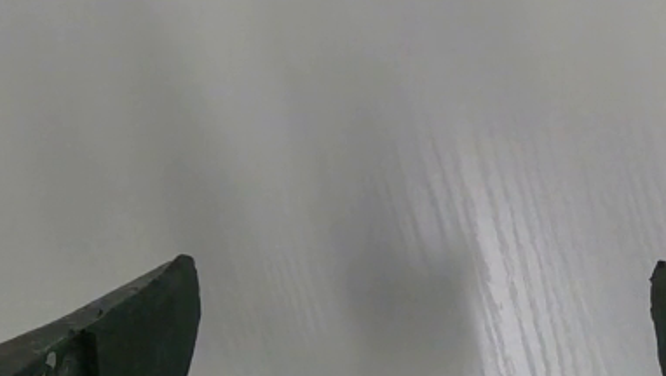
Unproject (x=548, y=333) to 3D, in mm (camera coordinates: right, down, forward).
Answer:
(66, 45, 226)

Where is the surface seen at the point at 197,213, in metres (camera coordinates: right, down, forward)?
(-0.038, 0.007, 0.226)

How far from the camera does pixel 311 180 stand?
22.7cm

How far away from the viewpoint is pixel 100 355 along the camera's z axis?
0.361ft

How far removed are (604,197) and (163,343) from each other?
0.493ft

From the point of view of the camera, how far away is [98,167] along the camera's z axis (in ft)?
0.740

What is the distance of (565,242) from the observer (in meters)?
0.228

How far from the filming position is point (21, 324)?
0.223 metres

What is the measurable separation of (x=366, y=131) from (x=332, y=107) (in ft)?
0.042

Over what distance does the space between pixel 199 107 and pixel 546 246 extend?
0.369 feet

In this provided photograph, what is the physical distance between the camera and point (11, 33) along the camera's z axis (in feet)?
0.746

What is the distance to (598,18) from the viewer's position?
233mm

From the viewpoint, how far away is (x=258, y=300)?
225 millimetres

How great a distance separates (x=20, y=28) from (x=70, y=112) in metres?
0.028

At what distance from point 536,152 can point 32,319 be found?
0.503 feet

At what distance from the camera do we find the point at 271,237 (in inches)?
8.89

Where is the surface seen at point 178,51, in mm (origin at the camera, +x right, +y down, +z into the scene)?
(-44, -40, 228)
